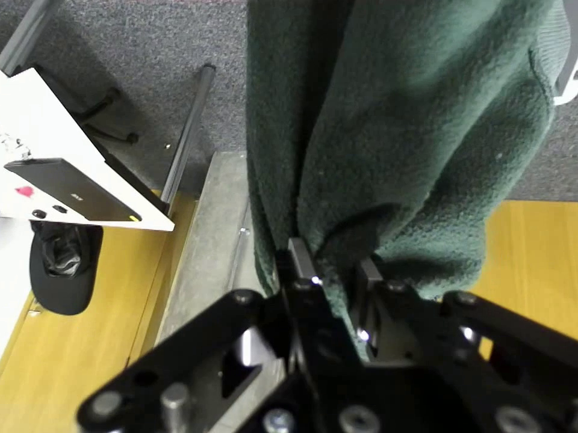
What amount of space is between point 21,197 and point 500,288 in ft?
6.788

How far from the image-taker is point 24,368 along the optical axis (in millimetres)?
2476

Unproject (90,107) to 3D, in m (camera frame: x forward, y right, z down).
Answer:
(2.055, -1.039, -0.569)

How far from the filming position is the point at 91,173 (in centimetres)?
110.8

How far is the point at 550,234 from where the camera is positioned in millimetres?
2105

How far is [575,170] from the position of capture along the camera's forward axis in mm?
1923

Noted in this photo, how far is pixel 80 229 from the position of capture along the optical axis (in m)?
1.858

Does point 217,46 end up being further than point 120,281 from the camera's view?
No

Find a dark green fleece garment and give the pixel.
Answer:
(382, 119)

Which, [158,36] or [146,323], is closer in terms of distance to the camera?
[158,36]

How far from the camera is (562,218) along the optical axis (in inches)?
83.80

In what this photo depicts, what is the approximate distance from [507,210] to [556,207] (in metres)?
0.207

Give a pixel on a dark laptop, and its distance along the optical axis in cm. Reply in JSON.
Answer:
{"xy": [73, 187], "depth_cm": 117.1}

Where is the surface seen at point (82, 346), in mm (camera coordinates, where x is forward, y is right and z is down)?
(2446, -1287, 813)

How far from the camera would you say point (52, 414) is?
90.38 inches

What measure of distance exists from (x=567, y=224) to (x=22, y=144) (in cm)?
229.2

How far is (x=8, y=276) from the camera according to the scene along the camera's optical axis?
2.914 metres

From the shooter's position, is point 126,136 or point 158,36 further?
point 126,136

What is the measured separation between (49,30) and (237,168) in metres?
1.044
